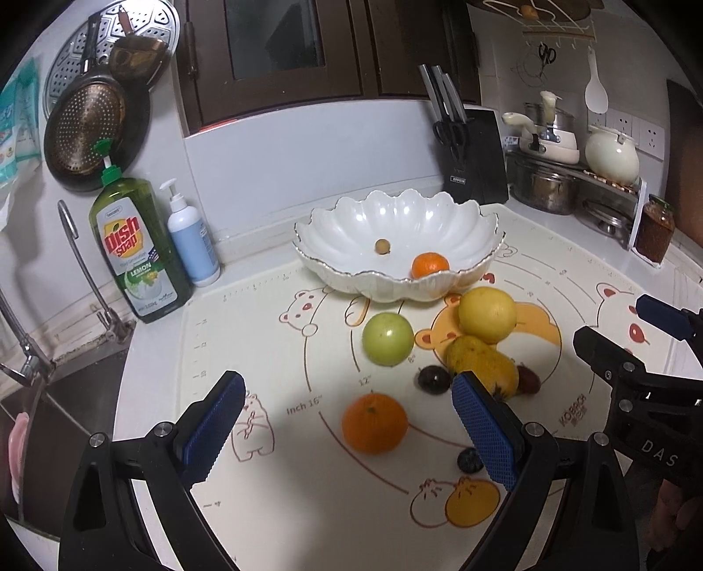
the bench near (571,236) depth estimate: 0.413 m
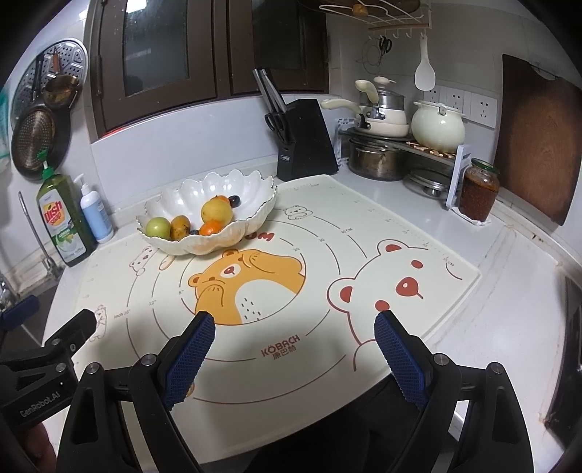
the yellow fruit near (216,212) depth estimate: 0.376 m
